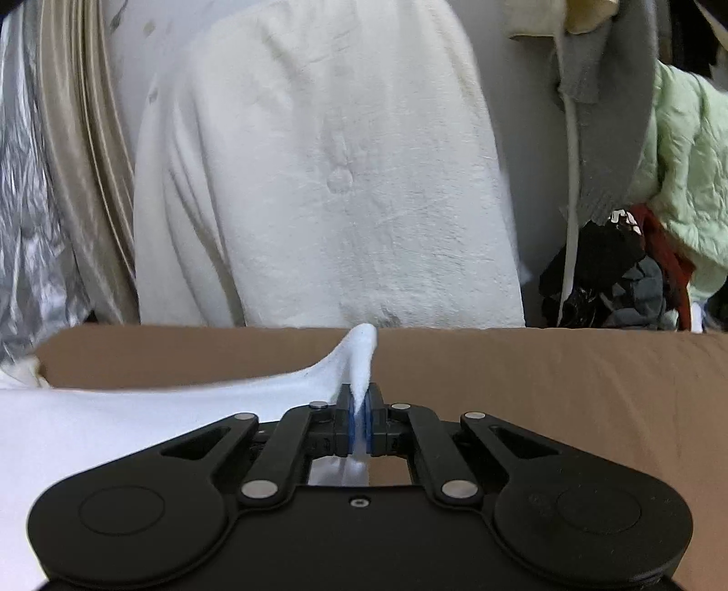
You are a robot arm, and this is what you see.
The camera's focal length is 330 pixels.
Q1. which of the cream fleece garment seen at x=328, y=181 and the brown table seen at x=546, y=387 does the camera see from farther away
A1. the cream fleece garment

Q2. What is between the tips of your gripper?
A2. A raised part of a white cloth is between the tips of your gripper.

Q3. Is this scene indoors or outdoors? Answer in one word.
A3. Indoors

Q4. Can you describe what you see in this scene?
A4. My black gripper is pinching a white cloth over a brown surface. Behind it hangs a large off-white piece of fabric, with beige and shiny silvery material to the left. On the right are a pale green puffy item, grey fabric and a pile of dark and red cloth.

